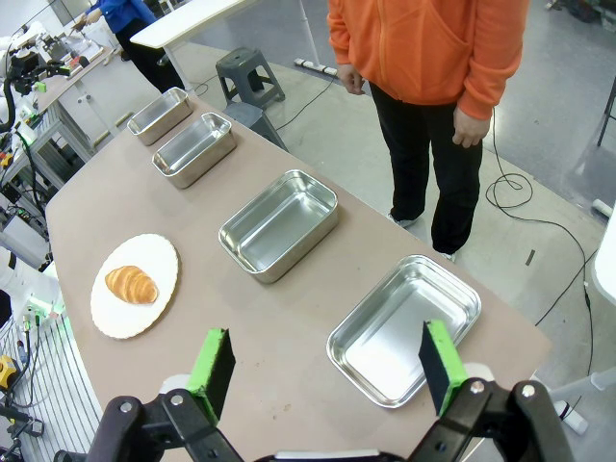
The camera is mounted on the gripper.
the spot at 419,404 depth	39.4 cm
straight-line distance the spot at 467,240 to the spot at 272,381	121.1 cm
depth of the spot at 559,16	219.6 cm
direct distance the spot at 561,203–the spot at 128,291	174.7 cm
sensor-to-spot at 128,291 distance	56.7 cm
front-most of the spot at 561,203, the spot at 569,305	the spot at 569,305
viewer distance to the spot at 272,381	46.0 cm
camera depth of the spot at 467,240	139.9 cm
